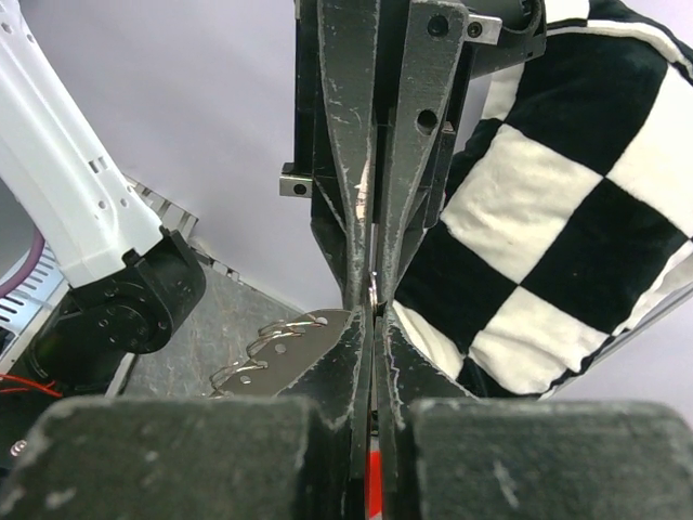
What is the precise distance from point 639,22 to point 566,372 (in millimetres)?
417

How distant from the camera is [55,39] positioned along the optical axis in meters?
0.557

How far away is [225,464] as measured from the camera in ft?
0.102

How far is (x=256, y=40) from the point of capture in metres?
0.561

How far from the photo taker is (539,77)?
0.490 m

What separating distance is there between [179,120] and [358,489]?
2.063 ft

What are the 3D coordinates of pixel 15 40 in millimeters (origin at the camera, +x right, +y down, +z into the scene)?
(-199, -133, 297)

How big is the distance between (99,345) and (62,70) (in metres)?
0.398

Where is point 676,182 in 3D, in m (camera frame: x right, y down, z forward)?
(0.341, -0.080, 0.457)

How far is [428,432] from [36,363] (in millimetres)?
428

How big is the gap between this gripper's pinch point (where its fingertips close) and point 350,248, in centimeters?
2.7

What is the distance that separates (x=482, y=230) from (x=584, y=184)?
0.394 ft

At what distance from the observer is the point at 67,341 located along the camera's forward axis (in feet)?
1.154

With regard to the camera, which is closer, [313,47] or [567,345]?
[313,47]

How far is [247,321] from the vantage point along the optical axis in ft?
1.998

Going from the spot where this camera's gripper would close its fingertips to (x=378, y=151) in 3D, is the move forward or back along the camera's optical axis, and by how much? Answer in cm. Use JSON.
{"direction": "forward", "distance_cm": 2.5}

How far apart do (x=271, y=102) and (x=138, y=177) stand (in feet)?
0.695

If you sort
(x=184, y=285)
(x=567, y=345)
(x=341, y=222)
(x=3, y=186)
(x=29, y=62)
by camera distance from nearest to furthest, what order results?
(x=341, y=222), (x=29, y=62), (x=184, y=285), (x=3, y=186), (x=567, y=345)

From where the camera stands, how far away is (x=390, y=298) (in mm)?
160

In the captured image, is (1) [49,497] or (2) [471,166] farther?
(2) [471,166]

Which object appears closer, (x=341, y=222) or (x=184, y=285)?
(x=341, y=222)

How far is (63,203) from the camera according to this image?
0.314 metres

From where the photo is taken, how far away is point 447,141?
0.204 metres

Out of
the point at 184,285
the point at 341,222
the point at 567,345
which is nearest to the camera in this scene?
the point at 341,222

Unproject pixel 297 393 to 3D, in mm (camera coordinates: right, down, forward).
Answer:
(-8, 23, 80)

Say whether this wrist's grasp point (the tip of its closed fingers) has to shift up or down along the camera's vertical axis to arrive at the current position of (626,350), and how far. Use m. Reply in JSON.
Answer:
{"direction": "down", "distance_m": 0.149}

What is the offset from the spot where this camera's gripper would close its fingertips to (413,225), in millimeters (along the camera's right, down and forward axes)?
(21, -33, 60)
